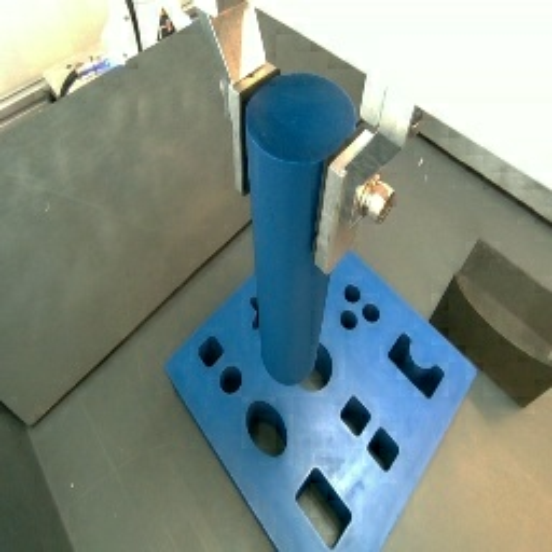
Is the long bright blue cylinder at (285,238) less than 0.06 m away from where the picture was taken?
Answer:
nope
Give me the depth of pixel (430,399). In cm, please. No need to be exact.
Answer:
Approximately 32 cm.
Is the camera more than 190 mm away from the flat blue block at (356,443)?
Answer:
yep
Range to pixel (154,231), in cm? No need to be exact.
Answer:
Maybe 41 cm.
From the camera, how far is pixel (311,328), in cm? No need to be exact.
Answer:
18 cm or so.
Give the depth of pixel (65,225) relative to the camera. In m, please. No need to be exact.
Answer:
Close to 0.36 m.
